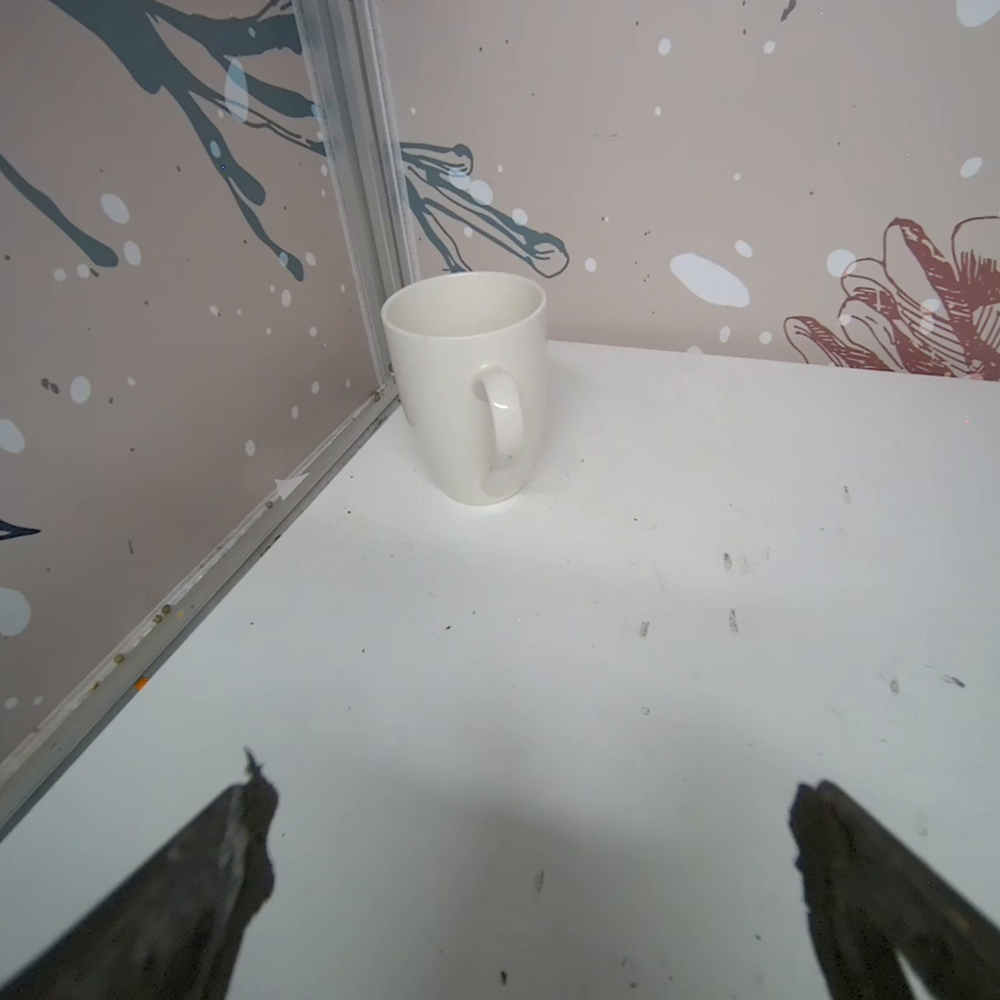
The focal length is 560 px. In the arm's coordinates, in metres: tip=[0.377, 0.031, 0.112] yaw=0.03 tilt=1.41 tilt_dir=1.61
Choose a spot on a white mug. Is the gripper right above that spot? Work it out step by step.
White mug: pixel (465, 390)
Where the gripper would land: below the picture
Offset right in the picture ≈ -0.028 m
Offset up in the picture ≈ 0.189 m
Picture right, in the arm's axes = (cos(yaw), sin(yaw)) = (cos(0.03), sin(0.03)) = (1.000, 0.030)
Picture up, in the arm's axes = (-sin(yaw), cos(yaw)) = (-0.030, 1.000)
Move = offset right × picture right + offset up × picture up = -0.028 × (1.000, 0.030) + 0.189 × (-0.030, 1.000) = (-0.034, 0.188) m
New position = tip + move = (0.377, 0.031) + (-0.034, 0.188) = (0.343, 0.219) m
Length of the move = √((-0.034)² + 0.188²) = 0.191 m
Lined up (within 0.02 m)? 0.191 ≥ 0.02, so no
